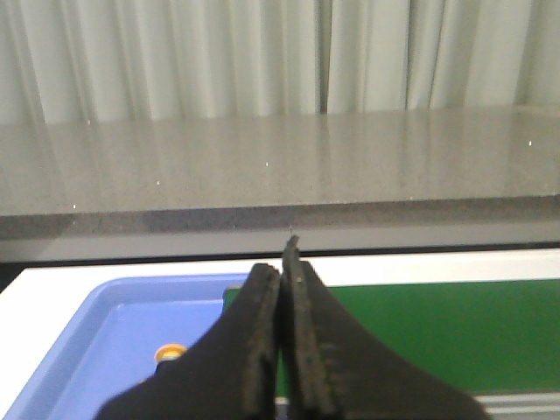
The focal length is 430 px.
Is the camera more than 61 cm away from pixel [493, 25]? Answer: Yes
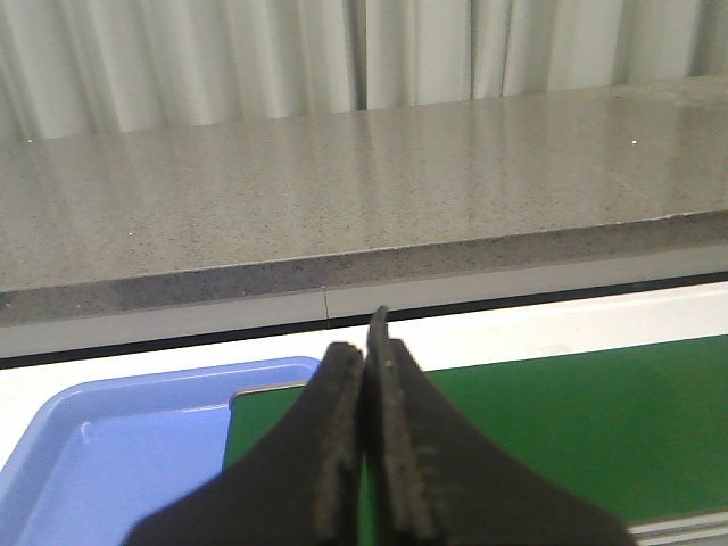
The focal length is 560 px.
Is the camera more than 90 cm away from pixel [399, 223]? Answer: No
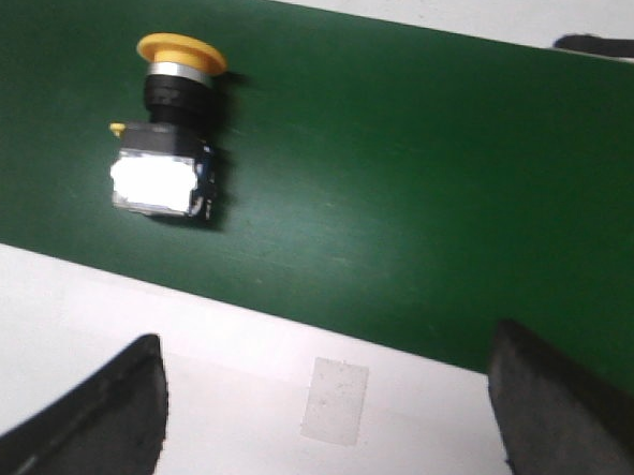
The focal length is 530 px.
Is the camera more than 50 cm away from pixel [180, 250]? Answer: No
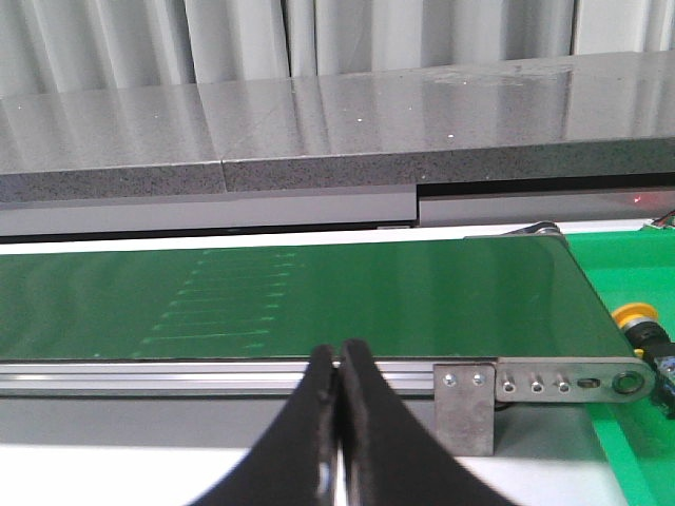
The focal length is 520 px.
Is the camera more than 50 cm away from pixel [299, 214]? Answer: Yes
